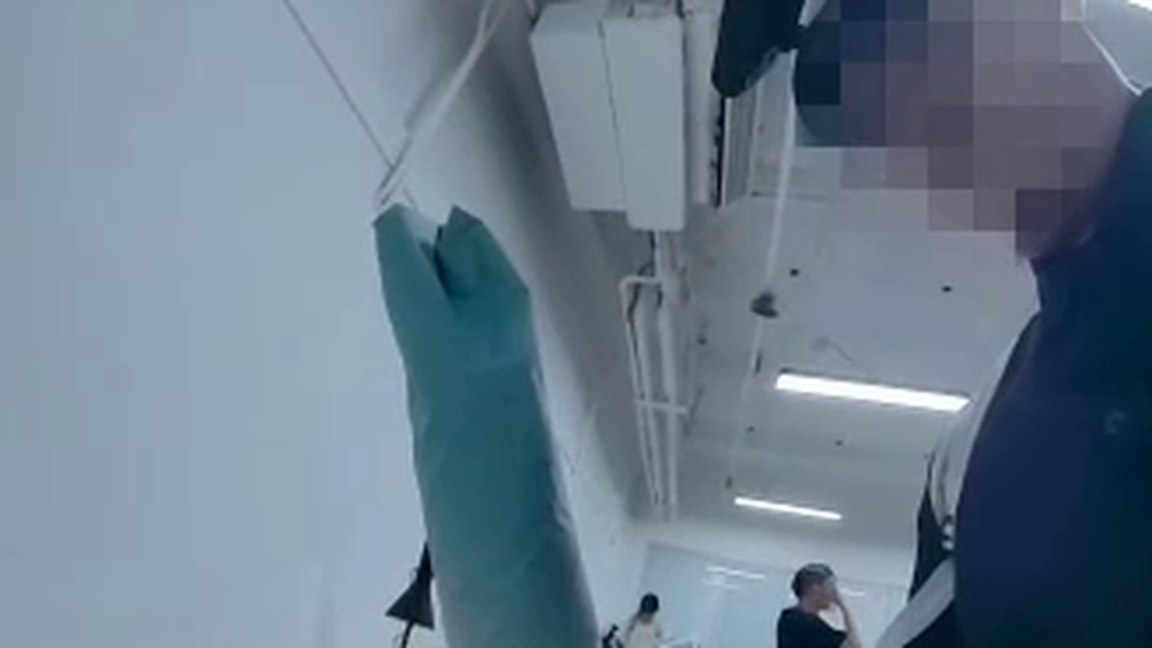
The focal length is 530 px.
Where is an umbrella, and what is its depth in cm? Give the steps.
Position in the image: (481, 460)
Edges: (414, 446), (549, 423)
Size in pixels = √((549 - 414)² + (446 - 423)²) = 137 px
Physical size ≈ 5.8 cm
Distance = focal length × physical size / size in pixels = 530 × 5.8 / 137 = 22.4 cm
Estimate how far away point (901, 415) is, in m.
4.626
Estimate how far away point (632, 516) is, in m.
6.214
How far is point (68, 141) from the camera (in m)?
0.609
